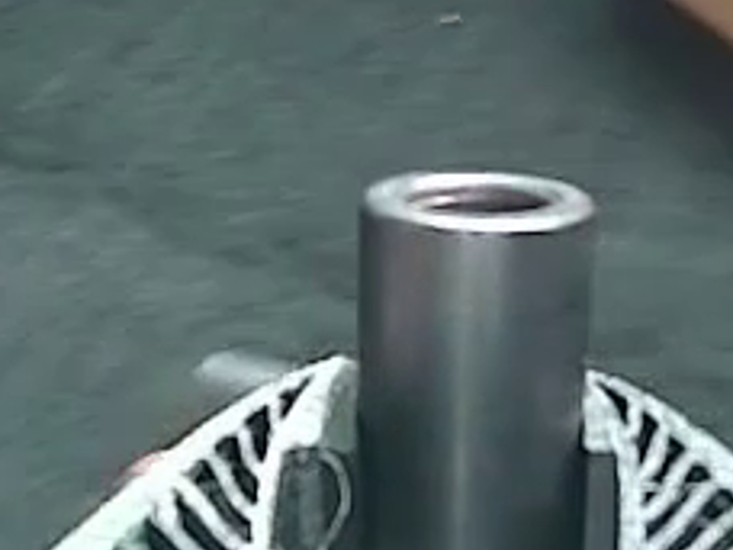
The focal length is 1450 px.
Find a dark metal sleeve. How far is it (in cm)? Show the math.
Location: (480, 258)
Edge pixels: (360, 410), (581, 415)
Size in pixels = √((581 − 360)² + (415 − 410)²) = 221 px
True size ≈ 1.9 cm
Depth = focal length × true size ÷ size in pixels = 1450 × 1.9 ÷ 221 = 12.5 cm
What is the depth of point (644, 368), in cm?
25.4
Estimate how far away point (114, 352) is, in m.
0.28
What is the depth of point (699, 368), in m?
0.25
